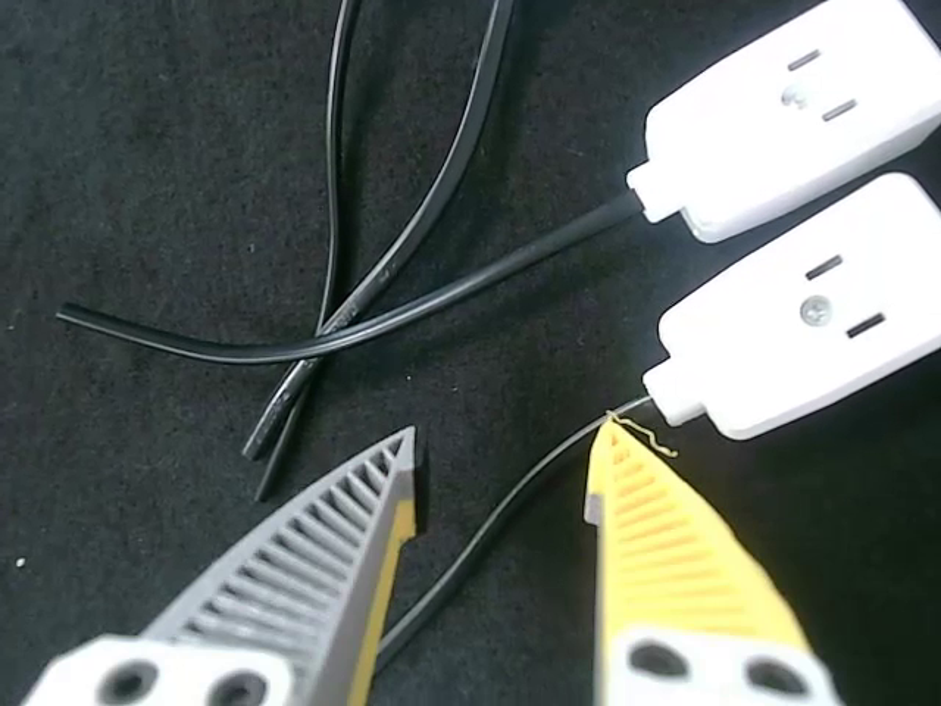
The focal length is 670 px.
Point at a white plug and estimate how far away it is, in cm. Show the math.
Position in the image: (834, 94)
Endpoints: (745, 48), (826, 193)
Size in the image = √((826 - 745)² + (193 - 48)²) = 166 px
True size ≈ 3.2 cm
Depth = focal length × true size / size in the image = 670 × 3.2 / 166 = 12.9 cm
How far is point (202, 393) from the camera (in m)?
0.171
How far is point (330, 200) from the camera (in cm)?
16.8
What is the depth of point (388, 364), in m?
0.159
